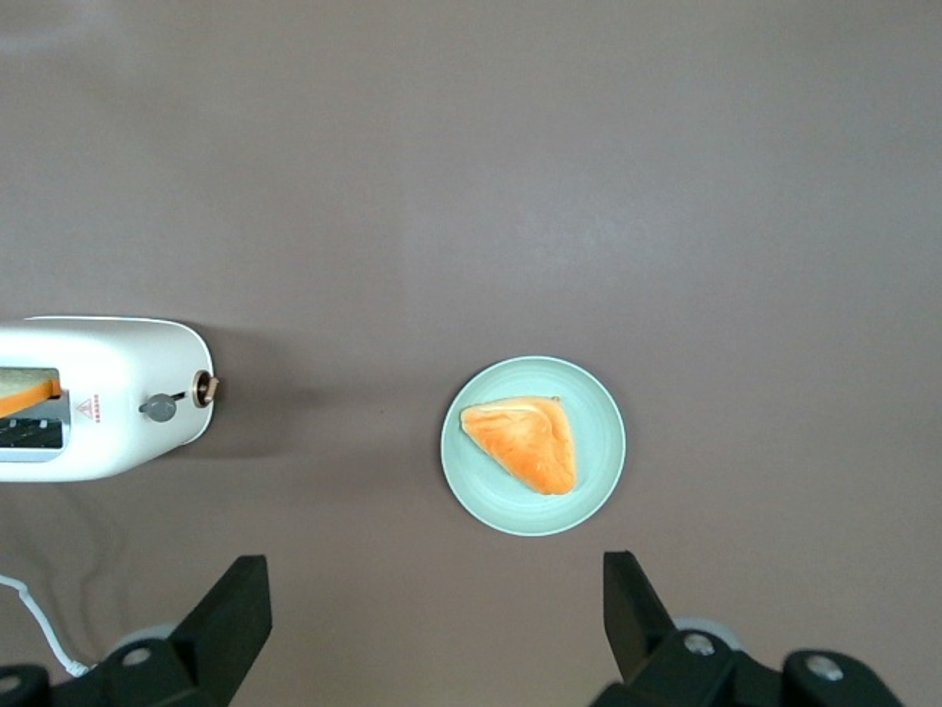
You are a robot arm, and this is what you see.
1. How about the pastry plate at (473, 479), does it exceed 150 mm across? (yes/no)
yes
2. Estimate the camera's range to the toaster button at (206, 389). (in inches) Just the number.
22.9
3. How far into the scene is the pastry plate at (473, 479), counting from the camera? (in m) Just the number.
0.623
